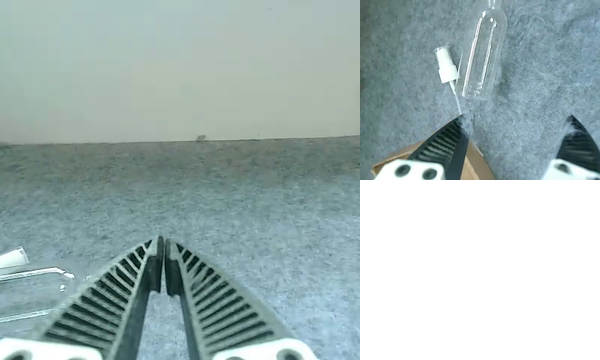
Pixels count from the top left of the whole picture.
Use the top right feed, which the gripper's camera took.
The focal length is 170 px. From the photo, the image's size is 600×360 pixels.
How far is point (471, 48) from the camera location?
203mm

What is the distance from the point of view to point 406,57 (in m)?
0.23

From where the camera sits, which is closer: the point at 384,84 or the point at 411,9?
the point at 411,9

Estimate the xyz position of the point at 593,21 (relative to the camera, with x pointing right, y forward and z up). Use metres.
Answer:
(0.112, 0.166, 0.067)

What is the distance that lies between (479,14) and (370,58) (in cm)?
16.9

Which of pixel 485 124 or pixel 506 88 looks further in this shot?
pixel 485 124

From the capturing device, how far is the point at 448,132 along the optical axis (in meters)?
0.10

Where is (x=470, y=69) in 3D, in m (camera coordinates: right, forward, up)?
(-0.012, 0.210, 0.025)

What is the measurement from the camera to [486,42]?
0.20 meters

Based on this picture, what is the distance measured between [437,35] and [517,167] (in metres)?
0.20

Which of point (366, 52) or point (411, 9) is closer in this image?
point (411, 9)

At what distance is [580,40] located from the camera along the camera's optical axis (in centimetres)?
17.3

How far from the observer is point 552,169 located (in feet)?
0.22

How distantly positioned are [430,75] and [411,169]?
0.17 metres

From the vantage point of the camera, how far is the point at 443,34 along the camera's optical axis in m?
0.21

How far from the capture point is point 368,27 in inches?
9.05

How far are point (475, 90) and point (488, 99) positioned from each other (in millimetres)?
19
